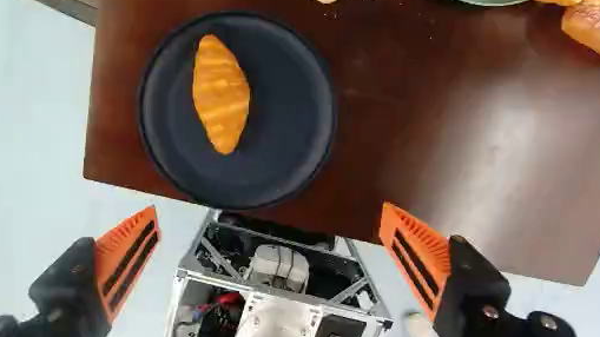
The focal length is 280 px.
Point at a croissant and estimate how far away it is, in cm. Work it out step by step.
Location: (221, 96)
Edge pixels: (221, 41), (221, 152)
Apparent size = 152 − 41 = 111 px
Real size ≈ 13.3 cm
Distance = focal length × real size ÷ apparent size = 280 × 13.3 ÷ 111 = 33.5 cm
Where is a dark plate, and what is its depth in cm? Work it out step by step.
Location: (290, 144)
Edge pixels: (144, 78), (329, 145)
Apparent size = √((329 − 144)² + (145 − 78)²) = 197 px
Real size ≈ 25.4 cm
Distance = focal length × real size ÷ apparent size = 280 × 25.4 ÷ 197 = 36.1 cm
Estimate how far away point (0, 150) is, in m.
1.152
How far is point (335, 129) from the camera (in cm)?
36.7
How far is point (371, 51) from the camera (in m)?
0.358
